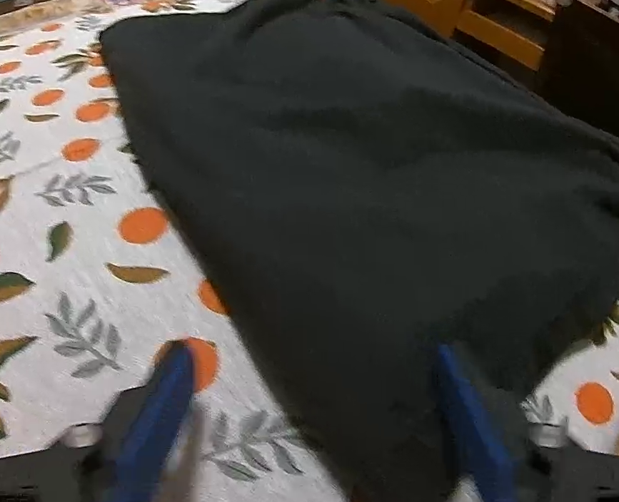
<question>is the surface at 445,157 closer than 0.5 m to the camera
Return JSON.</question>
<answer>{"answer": true}</answer>
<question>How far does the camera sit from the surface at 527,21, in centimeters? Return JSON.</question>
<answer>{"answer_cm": 100.9}</answer>
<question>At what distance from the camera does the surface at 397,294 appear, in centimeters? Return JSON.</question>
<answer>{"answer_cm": 13.9}</answer>
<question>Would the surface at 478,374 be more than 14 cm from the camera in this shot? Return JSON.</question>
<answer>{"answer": false}</answer>
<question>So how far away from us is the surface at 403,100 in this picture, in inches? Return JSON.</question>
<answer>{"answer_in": 8.3}</answer>
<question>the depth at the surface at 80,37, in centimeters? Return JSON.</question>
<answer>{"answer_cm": 27.8}</answer>
